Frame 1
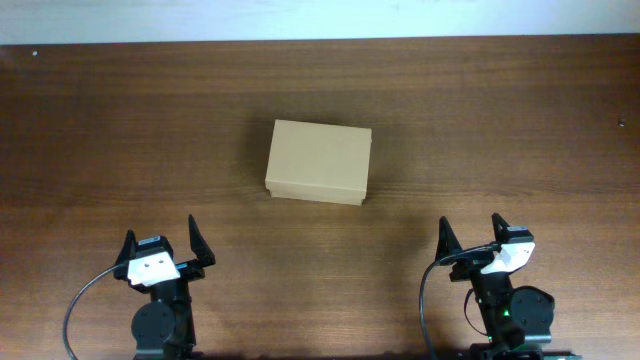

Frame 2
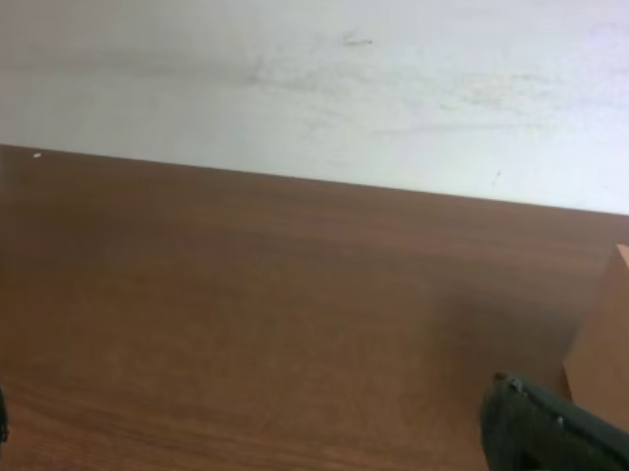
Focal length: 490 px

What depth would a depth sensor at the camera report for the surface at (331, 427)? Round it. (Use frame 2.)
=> ~12 inches
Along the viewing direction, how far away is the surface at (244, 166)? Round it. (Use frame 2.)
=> ~26 inches
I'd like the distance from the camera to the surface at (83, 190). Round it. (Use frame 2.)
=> ~22 inches
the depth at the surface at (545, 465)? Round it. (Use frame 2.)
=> ~3 inches
